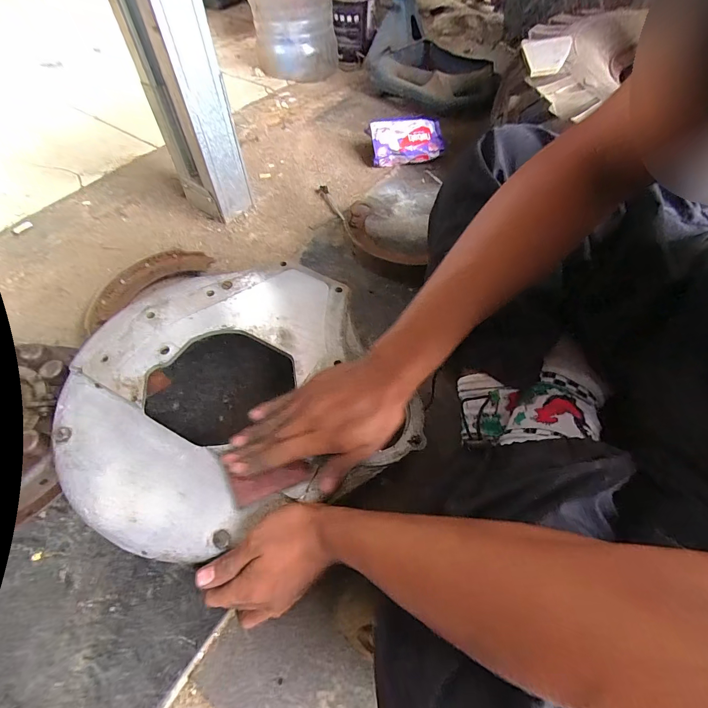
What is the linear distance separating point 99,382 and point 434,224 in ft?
1.470

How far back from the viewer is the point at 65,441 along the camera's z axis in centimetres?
36.5

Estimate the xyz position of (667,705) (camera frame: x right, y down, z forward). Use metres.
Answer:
(0.110, 0.124, 0.126)

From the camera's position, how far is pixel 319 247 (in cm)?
66.7

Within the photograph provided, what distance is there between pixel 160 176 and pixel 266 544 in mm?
789

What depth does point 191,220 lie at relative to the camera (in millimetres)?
694

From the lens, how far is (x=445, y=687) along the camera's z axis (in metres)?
0.204

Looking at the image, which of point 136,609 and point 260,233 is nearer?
point 136,609

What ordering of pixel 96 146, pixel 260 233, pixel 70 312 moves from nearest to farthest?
pixel 70 312
pixel 260 233
pixel 96 146

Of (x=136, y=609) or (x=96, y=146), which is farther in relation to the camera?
(x=96, y=146)

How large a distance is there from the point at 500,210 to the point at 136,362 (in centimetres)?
41.0

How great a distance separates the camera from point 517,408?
388 mm

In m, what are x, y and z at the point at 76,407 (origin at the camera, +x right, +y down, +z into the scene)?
(-0.297, 0.057, 0.384)

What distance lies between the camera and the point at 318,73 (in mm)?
1075

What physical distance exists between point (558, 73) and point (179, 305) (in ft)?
2.229

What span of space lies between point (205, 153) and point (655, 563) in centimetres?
70.0

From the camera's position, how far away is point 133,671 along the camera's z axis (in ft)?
1.109

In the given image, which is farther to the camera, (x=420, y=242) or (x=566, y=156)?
(x=420, y=242)

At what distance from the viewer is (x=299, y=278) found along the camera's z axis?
1.652 feet

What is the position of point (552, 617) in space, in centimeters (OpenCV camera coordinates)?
(8.7, 11.6, 15.7)

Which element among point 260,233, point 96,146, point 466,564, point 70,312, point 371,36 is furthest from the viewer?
point 371,36

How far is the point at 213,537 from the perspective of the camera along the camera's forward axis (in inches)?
13.14

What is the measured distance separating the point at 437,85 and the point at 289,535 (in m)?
1.001
